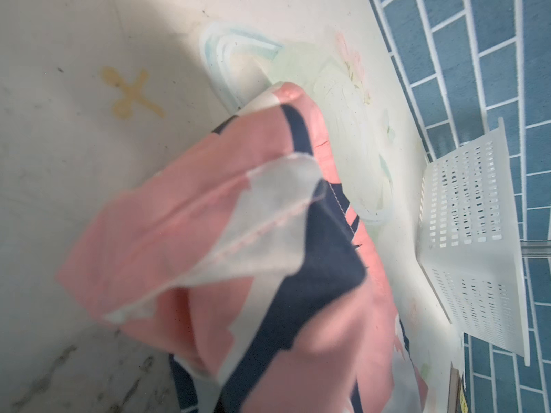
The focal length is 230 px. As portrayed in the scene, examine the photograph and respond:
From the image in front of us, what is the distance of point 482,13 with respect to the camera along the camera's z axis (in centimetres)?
29.9

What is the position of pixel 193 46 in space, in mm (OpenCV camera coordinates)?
(-41, -73, 115)

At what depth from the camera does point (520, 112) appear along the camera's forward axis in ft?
1.240

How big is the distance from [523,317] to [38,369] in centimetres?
45.2

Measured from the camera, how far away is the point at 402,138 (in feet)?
1.191

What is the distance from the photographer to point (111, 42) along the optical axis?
0.292 feet

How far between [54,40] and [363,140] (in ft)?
0.804

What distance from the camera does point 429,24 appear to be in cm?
32.0

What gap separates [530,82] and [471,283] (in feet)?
0.907

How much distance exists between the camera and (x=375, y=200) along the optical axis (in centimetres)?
26.2

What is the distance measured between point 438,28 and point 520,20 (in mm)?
82

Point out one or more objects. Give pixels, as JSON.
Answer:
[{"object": "fabric", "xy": [193, 232]}]

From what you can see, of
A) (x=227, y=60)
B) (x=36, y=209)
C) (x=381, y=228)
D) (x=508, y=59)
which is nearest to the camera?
(x=36, y=209)

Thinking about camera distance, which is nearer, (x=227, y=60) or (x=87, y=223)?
(x=87, y=223)

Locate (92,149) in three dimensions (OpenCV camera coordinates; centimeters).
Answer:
(-6.5, -1.9, 8.1)

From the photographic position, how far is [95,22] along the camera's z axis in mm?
86

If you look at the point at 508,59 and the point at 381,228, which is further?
the point at 508,59

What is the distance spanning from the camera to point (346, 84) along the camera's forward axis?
23.8 cm
